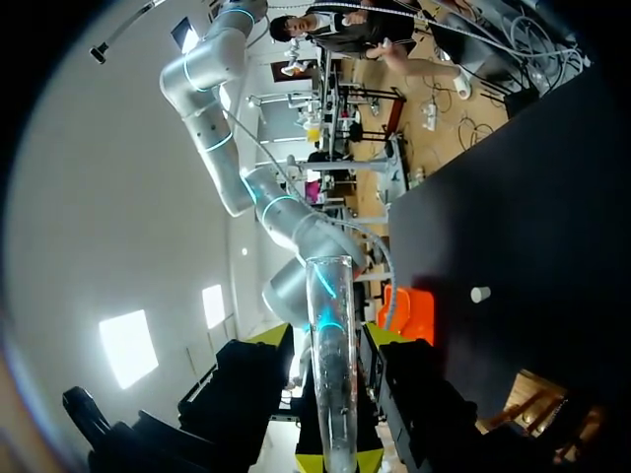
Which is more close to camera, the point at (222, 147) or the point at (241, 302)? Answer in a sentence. The point at (222, 147) sits closer.
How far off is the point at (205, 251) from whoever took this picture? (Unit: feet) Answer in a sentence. It's about 9.2 feet away.
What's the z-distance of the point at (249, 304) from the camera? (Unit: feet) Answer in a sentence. It's 14.2 feet away.
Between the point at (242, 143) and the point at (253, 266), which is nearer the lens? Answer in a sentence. The point at (242, 143) is nearer the lens.
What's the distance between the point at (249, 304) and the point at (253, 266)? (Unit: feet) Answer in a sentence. That's roughly 3.2 feet.
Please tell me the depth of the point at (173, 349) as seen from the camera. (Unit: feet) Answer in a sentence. It's about 5.4 feet away.
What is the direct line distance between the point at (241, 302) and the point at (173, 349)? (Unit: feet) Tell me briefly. 7.2 feet
